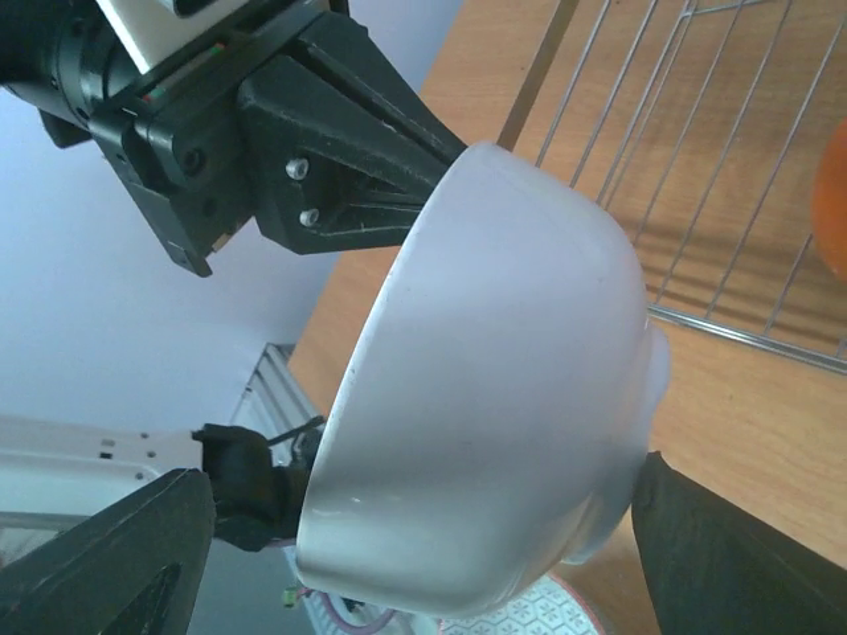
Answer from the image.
Question: quick depth q: does the dish rack @ x=690, y=113 need to go farther from the cam or closer to the cam to get to the orange bowl @ x=830, y=179?
Answer: closer

Question: In which horizontal direction must the orange bowl @ x=830, y=179 be translated to be centred in the frame?
Answer: left

Question: For the dish rack @ x=690, y=113 to end up horizontally centred in the image, which way sideways does it need to move?
Answer: left

